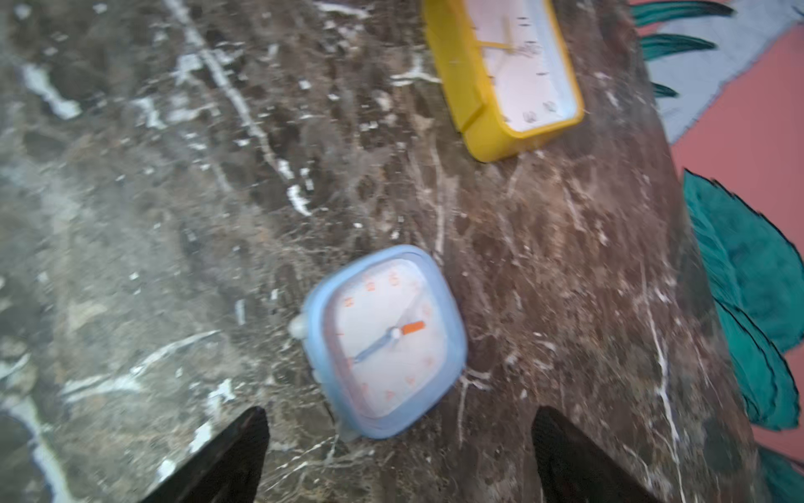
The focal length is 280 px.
### What's nearer the fingertips, the light blue cover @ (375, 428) or the yellow square clock? Reply in plain English.
The light blue cover is closer.

